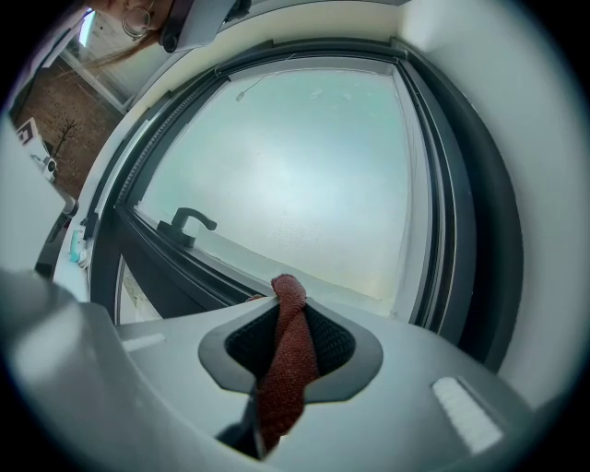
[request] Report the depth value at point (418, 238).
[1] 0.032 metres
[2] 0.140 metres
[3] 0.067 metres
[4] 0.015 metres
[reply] 2
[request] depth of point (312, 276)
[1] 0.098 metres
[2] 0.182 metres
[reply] 2
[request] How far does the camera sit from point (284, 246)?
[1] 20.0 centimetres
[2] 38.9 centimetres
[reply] 1
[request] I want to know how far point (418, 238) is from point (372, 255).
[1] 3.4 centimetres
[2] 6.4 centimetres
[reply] 2
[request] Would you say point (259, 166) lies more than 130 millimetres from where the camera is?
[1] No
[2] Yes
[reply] 2
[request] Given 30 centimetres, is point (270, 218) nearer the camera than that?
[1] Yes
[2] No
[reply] 1
